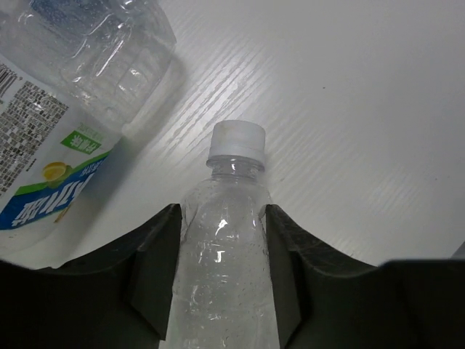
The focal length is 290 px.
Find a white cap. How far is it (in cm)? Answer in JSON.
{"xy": [240, 138], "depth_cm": 14.9}
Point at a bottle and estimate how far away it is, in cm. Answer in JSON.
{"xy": [221, 216], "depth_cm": 14.5}
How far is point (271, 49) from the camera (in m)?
0.191
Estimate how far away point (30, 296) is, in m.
0.044
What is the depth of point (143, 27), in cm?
14.9
